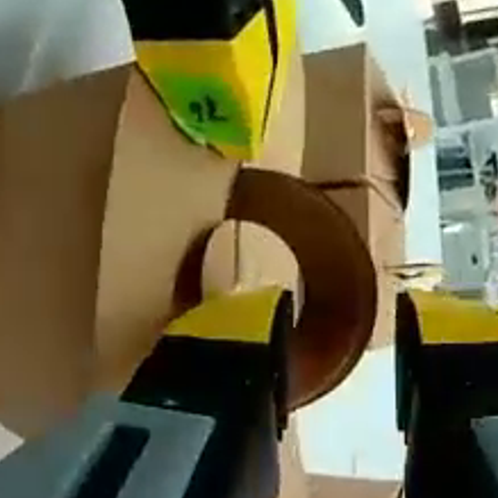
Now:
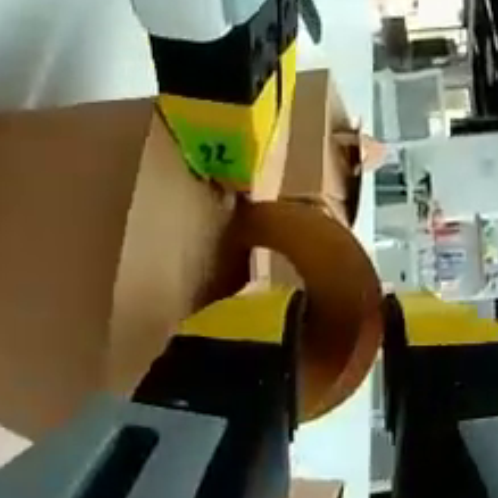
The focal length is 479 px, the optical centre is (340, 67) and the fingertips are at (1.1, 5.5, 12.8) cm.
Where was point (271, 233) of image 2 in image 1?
[269, 210]
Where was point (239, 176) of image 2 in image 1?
[236, 138]
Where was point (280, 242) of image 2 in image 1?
[278, 221]
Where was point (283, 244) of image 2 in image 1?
[280, 224]
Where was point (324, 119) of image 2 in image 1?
[363, 95]
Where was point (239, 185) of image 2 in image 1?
[238, 150]
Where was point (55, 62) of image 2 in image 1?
[53, 50]
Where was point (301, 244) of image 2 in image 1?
[296, 222]
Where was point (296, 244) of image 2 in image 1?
[292, 223]
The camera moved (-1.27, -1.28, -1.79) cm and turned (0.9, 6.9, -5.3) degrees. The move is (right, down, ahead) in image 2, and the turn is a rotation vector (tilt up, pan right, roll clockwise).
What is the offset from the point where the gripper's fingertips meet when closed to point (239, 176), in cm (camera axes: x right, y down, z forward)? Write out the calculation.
Same point in image 1: (236, 138)
Lens distortion: small
Without the rotation = (236, 138) rotated by (-0.9, -6.9, 5.3) degrees = (167, 135)
Shift in x = 167 − 239 = -72 px
Pixels from centre = 167 − 340 = -173 px
Depth = (focal length × move right − pixels from centre × move ahead) / shift = (479 × (-1.27) − (-173) × (-1.79)) / (-72) = (-608.33 − 309.67) / (-72) = -918 / (-72) = 12.8 cm
Right of the camera = (x − centre x) × depth / focal length = (239 − 340) × 12.8 / 479 = -2.7 cm
Down from the camera = (y − centre y) × depth / focal length = (176 − 67) × 12.8 / 479 = 2.9 cm
From the fingertips = (right, down, depth) − fingertips = (-2.7, 2.9, 12.8) − (1.1, 5.5, 12.8) = (-3.8, -2.6, 0.0) cm
Between the fingers? no
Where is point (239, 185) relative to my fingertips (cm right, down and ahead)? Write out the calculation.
Same point in image 1: (238, 150)
Lens distortion: small
Without the rotation = (238, 150) rotated by (-0.9, -6.9, 5.3) degrees = (168, 148)
Shift in x = 168 − 239 = -71 px
Pixels from centre = 168 − 340 = -172 px
Depth = (focal length × move right − pixels from centre × move ahead) / shift = (479 × (-1.27) − (-172) × (-1.79)) / (-71) = (-608.33 − 307.88) / (-71) = -916.21 / (-71) = 12.9 cm
Right of the camera = (x − centre x) × depth / focal length = (239 − 340) × 12.9 / 479 = -2.7 cm
Down from the camera = (y − centre y) × depth / focal length = (185 − 67) × 12.9 / 479 = 3.2 cm
From the fingertips = (right, down, depth) − fingertips = (-2.7, 3.2, 12.9) − (1.1, 5.5, 12.8) = (-3.8, -2.3, 0.1) cm
Between the fingers? no
